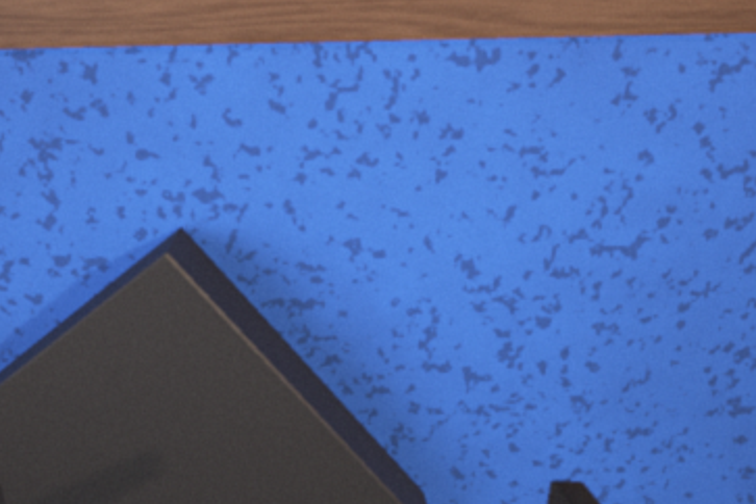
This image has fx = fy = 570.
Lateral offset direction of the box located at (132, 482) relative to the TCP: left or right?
left
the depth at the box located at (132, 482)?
205 mm
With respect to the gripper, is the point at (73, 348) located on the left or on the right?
left
